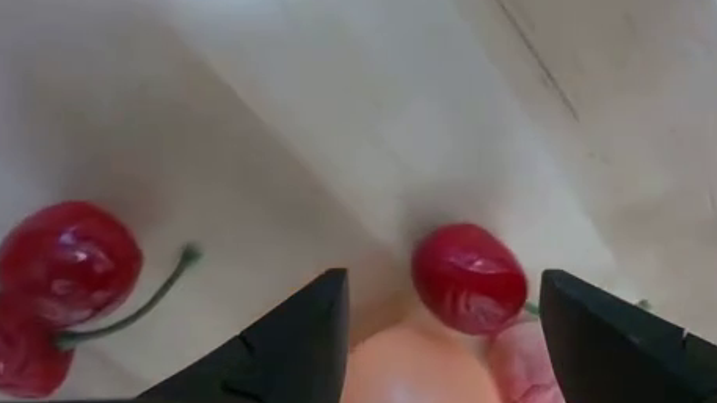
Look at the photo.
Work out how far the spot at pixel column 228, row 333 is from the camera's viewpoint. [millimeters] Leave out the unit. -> 133
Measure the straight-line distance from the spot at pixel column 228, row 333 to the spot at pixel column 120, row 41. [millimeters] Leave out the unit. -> 73
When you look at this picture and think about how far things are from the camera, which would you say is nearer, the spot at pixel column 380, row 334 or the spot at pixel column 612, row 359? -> spot at pixel column 612, row 359
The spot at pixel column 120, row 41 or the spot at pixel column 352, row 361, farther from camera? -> spot at pixel column 352, row 361
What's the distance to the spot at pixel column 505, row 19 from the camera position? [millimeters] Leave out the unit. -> 98
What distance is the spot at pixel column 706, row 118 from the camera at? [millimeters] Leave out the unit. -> 112
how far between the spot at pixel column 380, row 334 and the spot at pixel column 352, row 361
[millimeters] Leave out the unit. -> 11
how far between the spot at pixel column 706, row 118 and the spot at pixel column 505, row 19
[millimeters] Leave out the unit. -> 57
